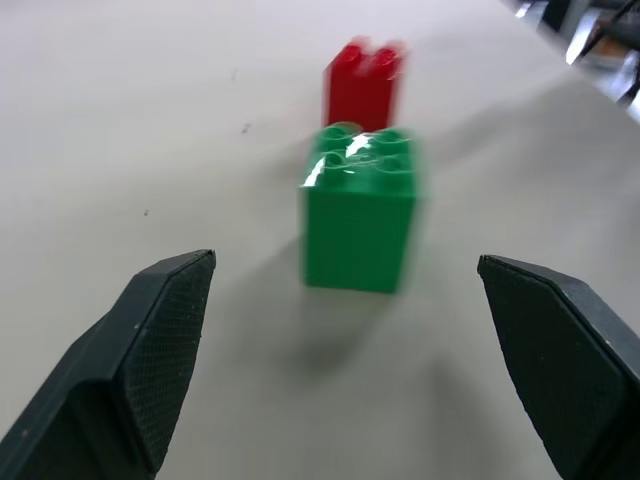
- depth of the red cube located at column 364, row 83: 176 mm
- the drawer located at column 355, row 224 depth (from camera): no drawer in view
- pixel of the green cube: column 360, row 207
